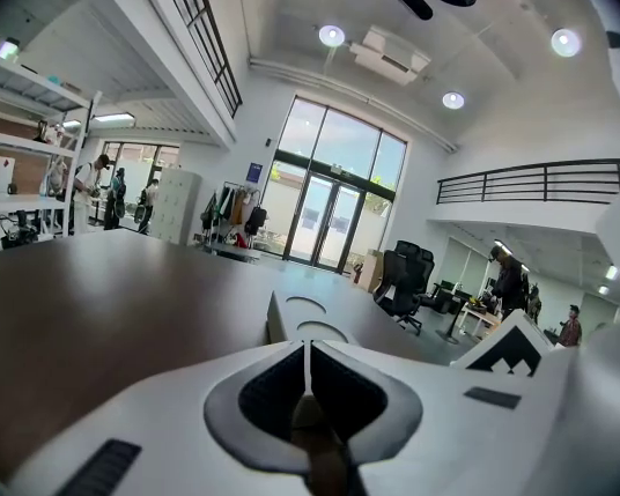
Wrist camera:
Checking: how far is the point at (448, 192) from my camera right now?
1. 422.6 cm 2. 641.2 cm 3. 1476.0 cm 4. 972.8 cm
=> 1
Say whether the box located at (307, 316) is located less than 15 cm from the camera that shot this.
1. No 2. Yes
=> 1
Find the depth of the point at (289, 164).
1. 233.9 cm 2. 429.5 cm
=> 2
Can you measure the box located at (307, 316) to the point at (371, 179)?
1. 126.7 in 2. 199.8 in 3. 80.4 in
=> 2
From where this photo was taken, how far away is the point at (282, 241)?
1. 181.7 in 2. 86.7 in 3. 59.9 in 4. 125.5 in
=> 1
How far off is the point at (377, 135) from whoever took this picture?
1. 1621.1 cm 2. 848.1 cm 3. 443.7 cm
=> 3
